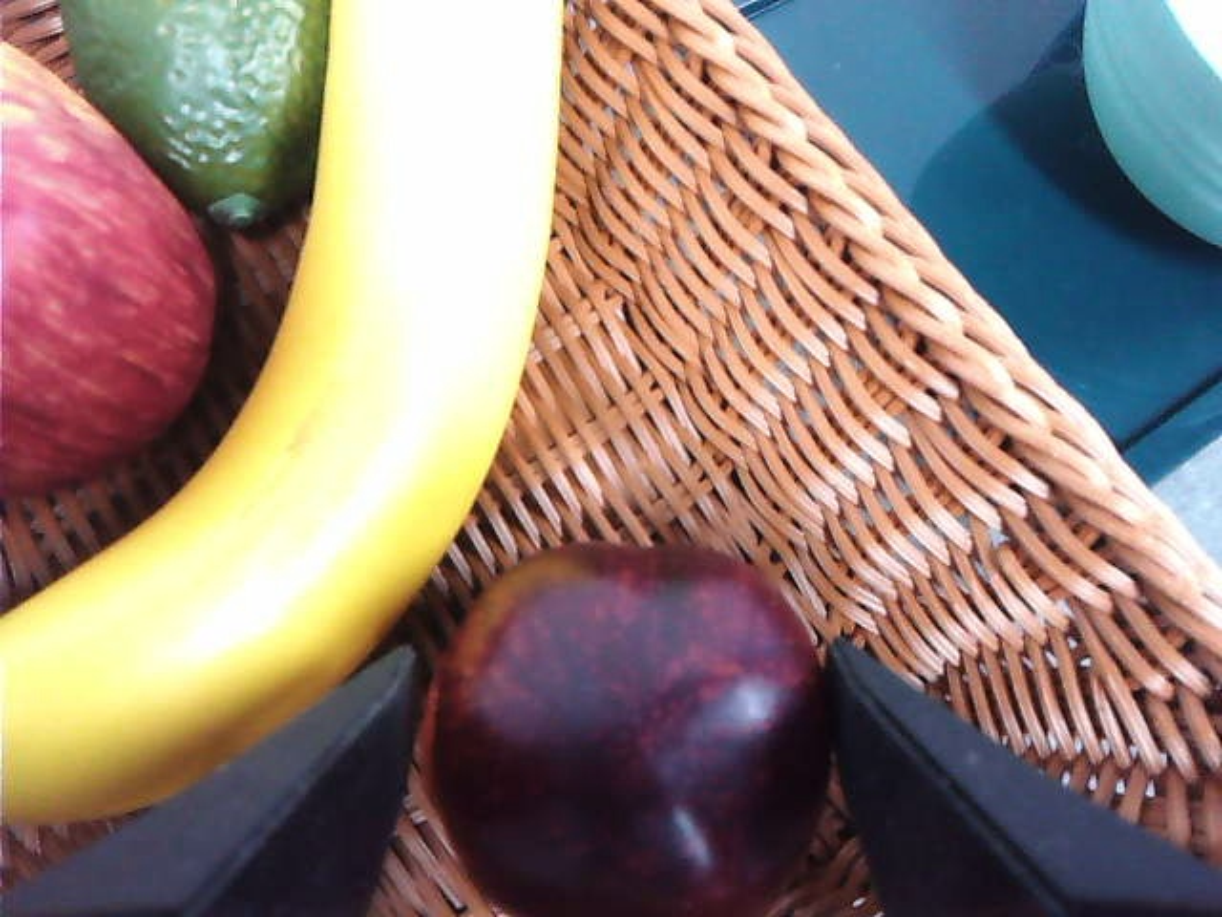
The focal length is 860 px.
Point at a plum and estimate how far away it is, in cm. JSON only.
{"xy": [629, 728], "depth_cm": 10.7}
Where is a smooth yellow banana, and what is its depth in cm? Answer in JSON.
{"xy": [363, 438], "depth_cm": 13.3}
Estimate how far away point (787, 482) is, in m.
0.176
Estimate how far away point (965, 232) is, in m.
0.217
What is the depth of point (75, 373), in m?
0.131
